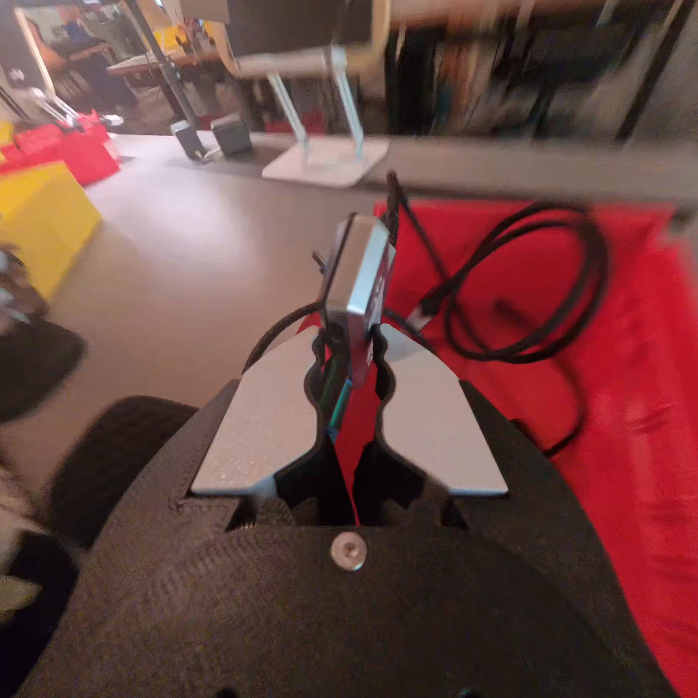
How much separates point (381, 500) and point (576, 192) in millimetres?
459

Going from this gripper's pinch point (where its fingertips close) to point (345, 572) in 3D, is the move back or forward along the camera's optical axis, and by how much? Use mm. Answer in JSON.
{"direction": "back", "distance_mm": 97}

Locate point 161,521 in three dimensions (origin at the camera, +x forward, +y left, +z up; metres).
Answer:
(0.057, 0.037, -0.034)

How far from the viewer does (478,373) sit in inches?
10.39

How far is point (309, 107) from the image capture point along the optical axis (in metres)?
2.10

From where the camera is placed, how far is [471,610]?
43 mm

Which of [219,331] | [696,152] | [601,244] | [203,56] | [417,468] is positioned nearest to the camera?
[417,468]

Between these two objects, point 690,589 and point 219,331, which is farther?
point 219,331

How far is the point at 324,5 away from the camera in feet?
1.24

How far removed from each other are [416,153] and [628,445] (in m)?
0.55

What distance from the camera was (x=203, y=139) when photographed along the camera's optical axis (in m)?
0.80

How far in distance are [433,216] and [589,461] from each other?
8.77 inches

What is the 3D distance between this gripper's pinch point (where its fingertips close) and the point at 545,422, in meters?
0.19

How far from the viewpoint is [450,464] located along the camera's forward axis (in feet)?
0.23

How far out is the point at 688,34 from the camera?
7.755ft

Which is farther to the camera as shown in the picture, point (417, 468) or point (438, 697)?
point (417, 468)

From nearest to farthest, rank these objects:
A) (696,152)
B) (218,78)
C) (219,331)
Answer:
(219,331), (696,152), (218,78)

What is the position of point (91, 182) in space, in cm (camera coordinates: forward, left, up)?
(78.9, 69.5, 44.9)

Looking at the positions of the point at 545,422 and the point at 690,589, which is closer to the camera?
the point at 690,589

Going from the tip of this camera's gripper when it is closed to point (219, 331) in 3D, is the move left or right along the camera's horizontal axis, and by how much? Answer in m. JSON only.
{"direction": "left", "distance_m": 0.160}

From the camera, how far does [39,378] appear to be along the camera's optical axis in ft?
1.15

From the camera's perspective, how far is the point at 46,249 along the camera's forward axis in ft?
1.60

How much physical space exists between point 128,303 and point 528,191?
1.957 ft

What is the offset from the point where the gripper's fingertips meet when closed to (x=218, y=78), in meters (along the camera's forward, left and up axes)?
(2.047, 0.975, 2.015)

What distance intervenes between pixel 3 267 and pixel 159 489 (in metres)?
0.52

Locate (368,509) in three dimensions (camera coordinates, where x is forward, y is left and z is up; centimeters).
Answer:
(21.4, -1.4, -11.7)
